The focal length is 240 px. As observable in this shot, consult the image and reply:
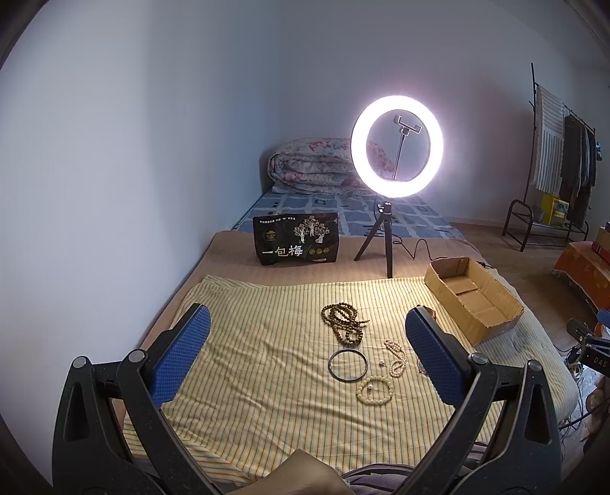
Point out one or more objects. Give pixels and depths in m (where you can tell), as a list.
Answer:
- white bead string [396,358]
- box [472,297]: 0.501 m
- pale bracelet [375,389]
- dark ring [349,365]

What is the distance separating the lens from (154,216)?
0.46 metres

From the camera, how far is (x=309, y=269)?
0.66 metres

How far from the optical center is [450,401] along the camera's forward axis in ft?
0.19

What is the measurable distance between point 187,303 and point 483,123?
2.41 m

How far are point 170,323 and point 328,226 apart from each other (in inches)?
18.92

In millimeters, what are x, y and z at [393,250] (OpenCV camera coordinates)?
(296, 33, 754)

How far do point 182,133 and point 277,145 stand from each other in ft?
4.01

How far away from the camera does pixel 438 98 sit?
1427mm

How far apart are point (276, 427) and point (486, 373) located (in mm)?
333

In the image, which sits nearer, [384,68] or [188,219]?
[188,219]

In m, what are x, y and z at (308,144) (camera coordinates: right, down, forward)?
(0.016, -0.568, 1.306)

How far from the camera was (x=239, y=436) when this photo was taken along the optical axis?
0.24 meters

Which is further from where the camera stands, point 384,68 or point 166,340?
point 384,68

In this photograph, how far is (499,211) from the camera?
1779 millimetres

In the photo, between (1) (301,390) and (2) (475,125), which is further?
(2) (475,125)

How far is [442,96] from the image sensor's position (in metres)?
1.42

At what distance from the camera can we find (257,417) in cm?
28.0
